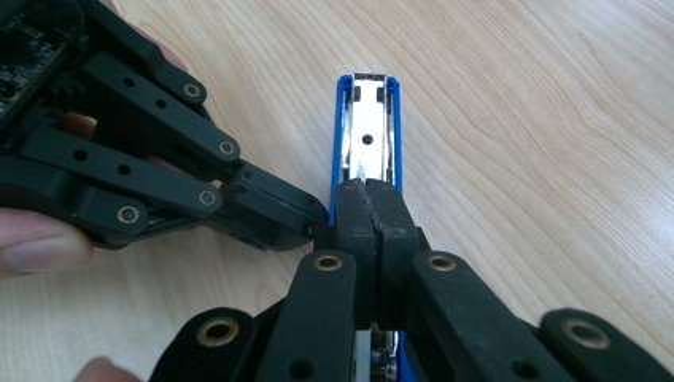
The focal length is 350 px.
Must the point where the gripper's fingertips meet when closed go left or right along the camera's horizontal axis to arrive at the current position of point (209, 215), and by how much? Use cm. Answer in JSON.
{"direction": "left", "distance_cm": 4.1}

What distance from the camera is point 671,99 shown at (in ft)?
0.597

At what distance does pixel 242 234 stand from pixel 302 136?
0.272 ft

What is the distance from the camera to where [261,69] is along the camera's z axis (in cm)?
19.0

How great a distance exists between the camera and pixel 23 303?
137 millimetres

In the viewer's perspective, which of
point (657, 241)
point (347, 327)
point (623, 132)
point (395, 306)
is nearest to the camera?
point (347, 327)

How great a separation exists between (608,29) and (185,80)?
24.1cm

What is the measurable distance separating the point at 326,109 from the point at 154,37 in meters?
0.114

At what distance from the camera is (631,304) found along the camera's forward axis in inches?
5.40

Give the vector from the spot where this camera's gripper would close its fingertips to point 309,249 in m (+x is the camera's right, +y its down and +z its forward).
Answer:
(-0.020, 0.018, 0.035)

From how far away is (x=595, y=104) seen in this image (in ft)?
0.592

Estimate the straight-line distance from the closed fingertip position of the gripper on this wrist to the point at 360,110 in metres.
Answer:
0.039

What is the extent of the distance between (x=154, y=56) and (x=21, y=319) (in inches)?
4.86

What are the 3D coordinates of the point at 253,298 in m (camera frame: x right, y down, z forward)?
(-0.033, 0.043, 0.138)

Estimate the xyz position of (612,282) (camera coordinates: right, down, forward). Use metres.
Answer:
(0.114, 0.038, 0.141)

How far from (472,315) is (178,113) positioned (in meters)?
0.084

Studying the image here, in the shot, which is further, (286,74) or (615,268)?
(286,74)

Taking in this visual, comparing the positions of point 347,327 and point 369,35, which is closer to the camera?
point 347,327

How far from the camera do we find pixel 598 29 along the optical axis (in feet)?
0.672

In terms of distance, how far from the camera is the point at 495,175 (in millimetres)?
162

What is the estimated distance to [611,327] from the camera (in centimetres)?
6.6

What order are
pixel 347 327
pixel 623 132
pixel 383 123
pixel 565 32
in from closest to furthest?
pixel 347 327 → pixel 383 123 → pixel 623 132 → pixel 565 32

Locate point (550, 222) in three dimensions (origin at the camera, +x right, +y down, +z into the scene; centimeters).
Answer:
(9.5, 1.4, 15.2)

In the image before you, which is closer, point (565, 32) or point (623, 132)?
point (623, 132)

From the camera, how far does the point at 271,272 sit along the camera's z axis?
142 mm

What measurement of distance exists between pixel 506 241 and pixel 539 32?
13.6cm

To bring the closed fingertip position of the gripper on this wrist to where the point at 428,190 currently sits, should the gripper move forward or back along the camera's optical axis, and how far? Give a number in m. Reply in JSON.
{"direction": "forward", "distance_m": 0.047}
